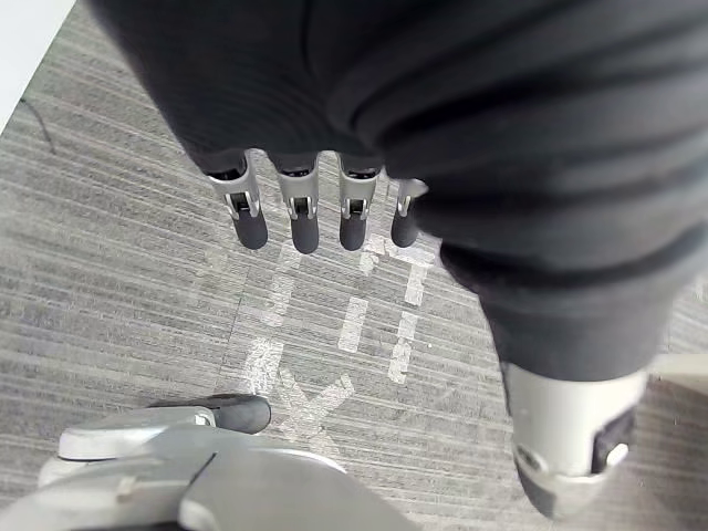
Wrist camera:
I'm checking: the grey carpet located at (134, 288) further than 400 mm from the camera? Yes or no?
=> yes
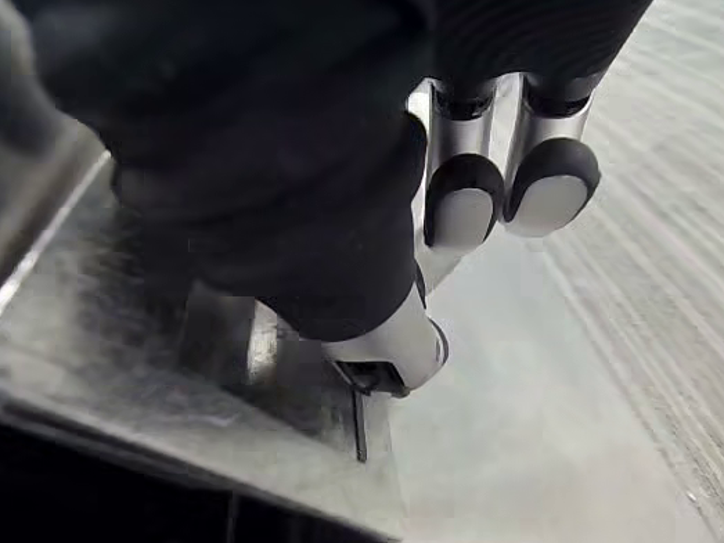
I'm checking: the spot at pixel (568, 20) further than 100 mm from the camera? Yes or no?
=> no
